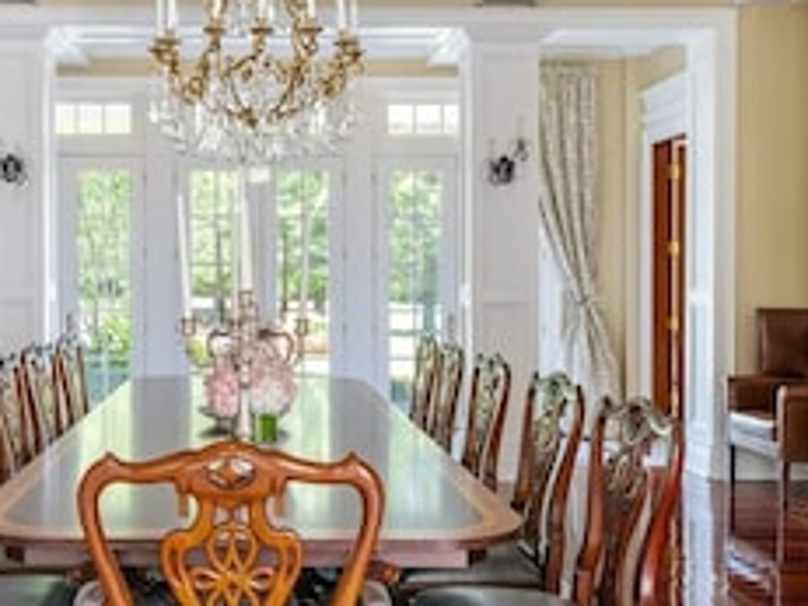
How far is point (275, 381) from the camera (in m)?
3.094
